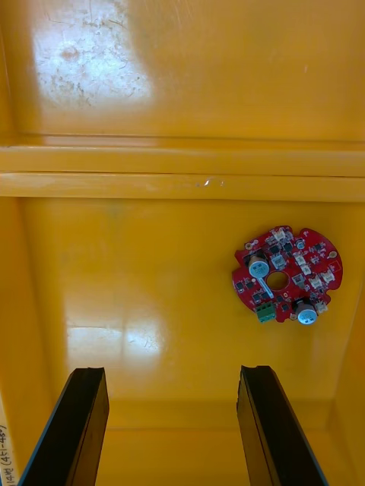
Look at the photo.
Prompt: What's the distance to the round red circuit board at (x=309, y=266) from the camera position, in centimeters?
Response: Its depth is about 25.0 cm.

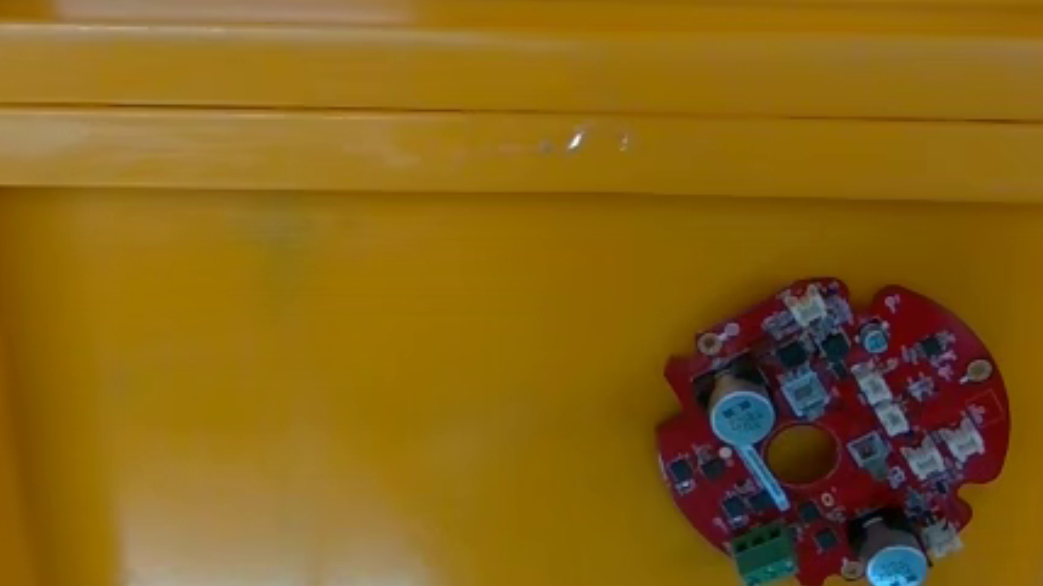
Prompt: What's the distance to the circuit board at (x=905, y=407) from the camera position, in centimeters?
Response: Its depth is about 25.0 cm.

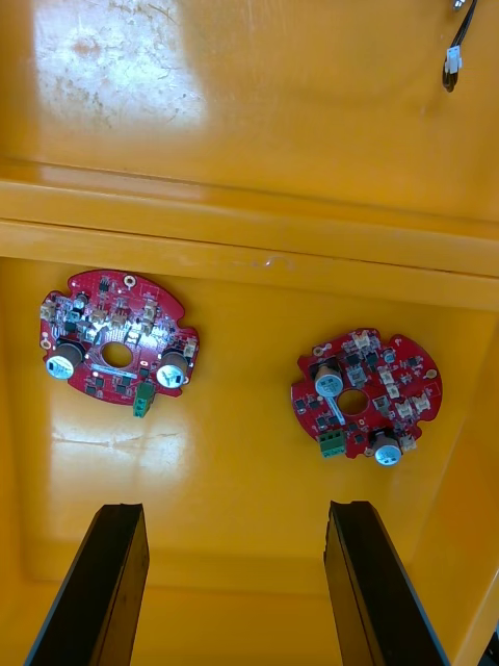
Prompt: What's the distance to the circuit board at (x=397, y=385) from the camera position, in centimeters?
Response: Its depth is about 24.8 cm.

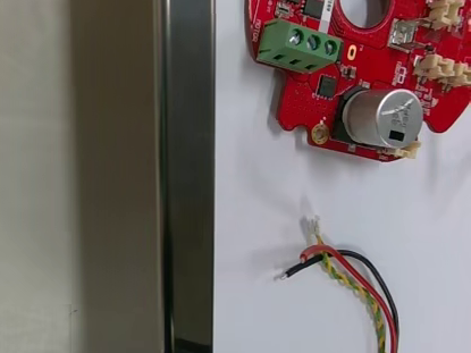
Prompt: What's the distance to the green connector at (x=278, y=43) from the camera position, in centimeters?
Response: Its depth is about 13.0 cm.

